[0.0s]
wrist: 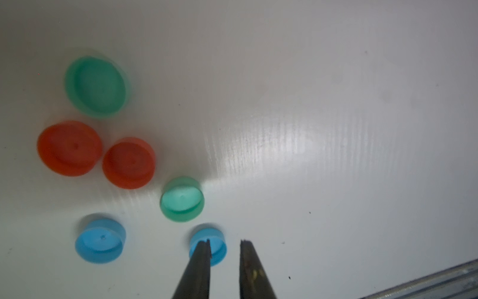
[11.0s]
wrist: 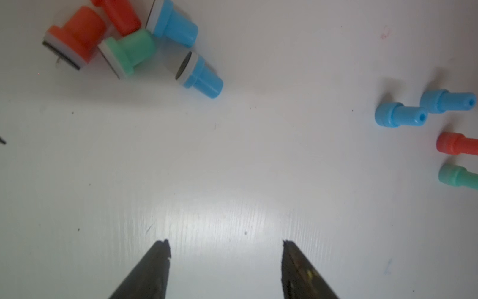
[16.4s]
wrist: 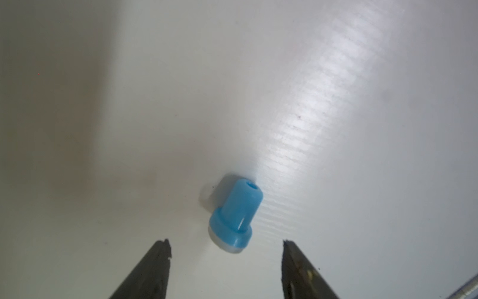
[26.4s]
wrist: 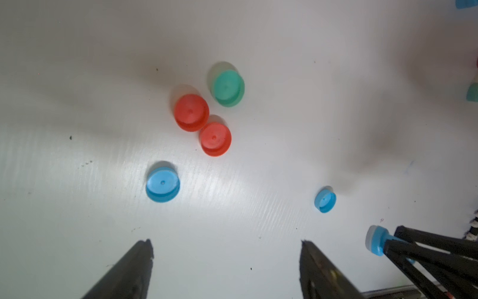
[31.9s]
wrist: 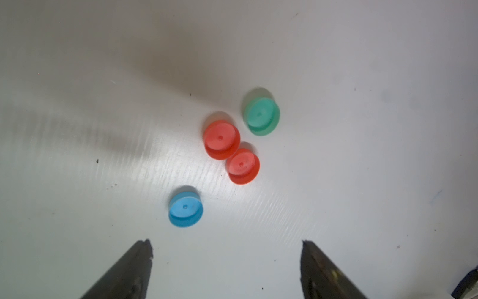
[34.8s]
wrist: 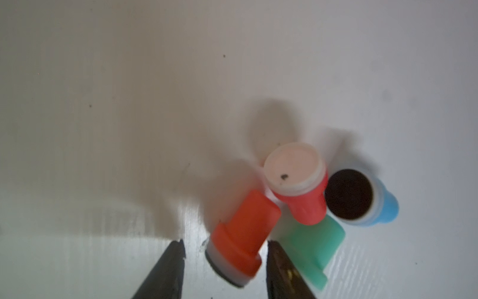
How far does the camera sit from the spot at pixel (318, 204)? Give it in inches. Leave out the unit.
3.8
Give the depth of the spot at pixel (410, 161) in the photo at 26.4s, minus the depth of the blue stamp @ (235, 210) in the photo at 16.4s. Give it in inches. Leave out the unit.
7.7
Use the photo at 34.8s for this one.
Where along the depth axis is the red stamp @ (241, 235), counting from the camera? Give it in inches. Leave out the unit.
3.7
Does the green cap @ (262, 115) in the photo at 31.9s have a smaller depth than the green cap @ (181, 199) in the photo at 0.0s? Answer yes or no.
No.
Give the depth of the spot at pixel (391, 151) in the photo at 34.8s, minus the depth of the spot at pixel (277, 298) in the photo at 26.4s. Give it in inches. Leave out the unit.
-6.3
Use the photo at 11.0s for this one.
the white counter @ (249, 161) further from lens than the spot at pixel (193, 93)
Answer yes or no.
Yes.
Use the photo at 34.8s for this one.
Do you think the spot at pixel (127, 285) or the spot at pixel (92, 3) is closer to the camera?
spot at pixel (92, 3)
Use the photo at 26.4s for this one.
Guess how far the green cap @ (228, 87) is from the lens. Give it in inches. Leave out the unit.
6.1
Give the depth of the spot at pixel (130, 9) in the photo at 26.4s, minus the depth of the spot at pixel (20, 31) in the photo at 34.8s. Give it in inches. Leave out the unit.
2.0
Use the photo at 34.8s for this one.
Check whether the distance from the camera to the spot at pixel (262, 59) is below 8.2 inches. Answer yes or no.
Yes.
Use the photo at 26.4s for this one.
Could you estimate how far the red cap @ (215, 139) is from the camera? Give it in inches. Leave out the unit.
6.5
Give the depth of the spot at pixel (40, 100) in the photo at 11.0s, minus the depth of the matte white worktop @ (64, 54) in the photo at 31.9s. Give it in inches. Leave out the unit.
1.6
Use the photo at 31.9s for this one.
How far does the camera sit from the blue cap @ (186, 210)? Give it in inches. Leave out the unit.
6.1
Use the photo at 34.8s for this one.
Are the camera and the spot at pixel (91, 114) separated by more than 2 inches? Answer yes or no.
Yes.
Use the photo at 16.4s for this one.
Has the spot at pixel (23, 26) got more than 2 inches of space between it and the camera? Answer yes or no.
Yes.
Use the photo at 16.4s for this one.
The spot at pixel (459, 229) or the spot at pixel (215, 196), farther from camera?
spot at pixel (459, 229)
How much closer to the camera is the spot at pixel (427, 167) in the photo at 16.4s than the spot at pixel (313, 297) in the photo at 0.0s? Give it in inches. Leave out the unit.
2.7
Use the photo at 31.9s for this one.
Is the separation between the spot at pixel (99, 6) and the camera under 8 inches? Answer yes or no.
Yes.
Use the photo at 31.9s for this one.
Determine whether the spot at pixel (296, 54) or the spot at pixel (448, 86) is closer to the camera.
spot at pixel (296, 54)
